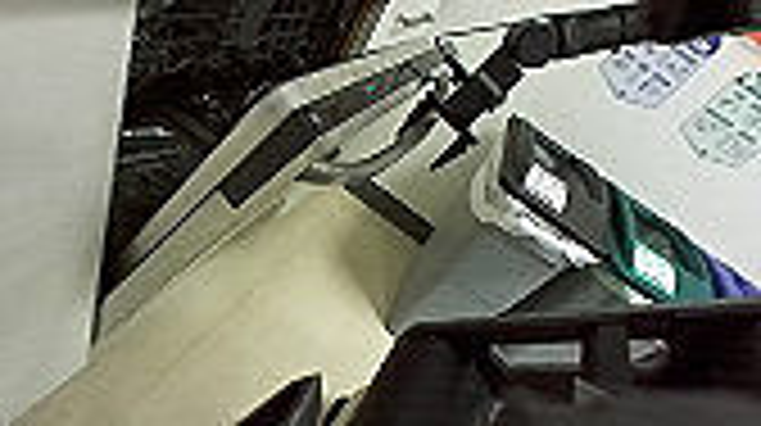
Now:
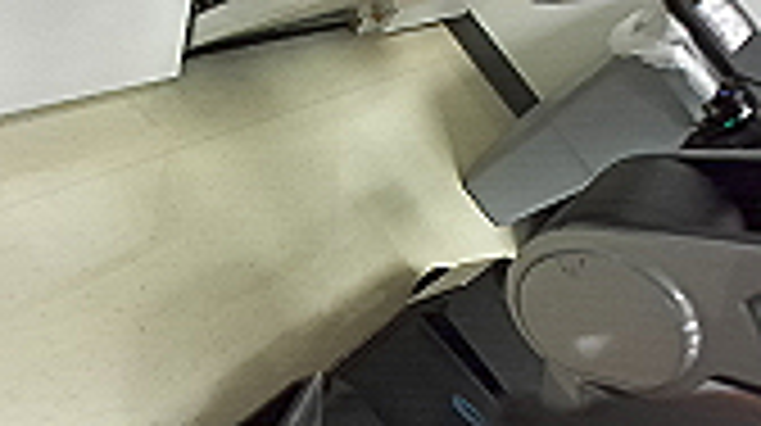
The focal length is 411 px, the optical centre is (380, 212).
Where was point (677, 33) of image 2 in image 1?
[517, 208]
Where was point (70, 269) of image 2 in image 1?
out of view
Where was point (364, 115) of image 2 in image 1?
[280, 293]
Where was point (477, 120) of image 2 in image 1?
[385, 256]
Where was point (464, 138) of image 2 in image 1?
[377, 279]
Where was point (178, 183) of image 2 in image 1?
out of view
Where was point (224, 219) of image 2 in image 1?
out of view
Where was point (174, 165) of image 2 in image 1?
out of view
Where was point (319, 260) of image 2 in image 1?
out of view
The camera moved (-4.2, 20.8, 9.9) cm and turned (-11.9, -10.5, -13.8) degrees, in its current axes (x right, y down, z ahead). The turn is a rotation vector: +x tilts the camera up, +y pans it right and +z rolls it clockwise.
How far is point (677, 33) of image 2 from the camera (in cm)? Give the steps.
Same point in image 1: (517, 208)
Lens distortion: small
Corrected for the turn = (517, 208) rotated by (11.9, 10.5, 13.8) degrees = (617, 164)
Shift in y = 164 − 33 = 131 px
Pixels from centre = 164 − 212 = -48 px
Depth = (focal length × move down − pixels from centre × move ahead) / shift = (411 × 20.8 − (-48) × 9.9) / 131 = (8548.8 − (-475.2)) / 131 = 9024 / 131 = 68.9 cm
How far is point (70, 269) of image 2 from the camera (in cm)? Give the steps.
Same point in image 1: out of view, so can't triangulate
Estimated depth ≈ 67.6 cm
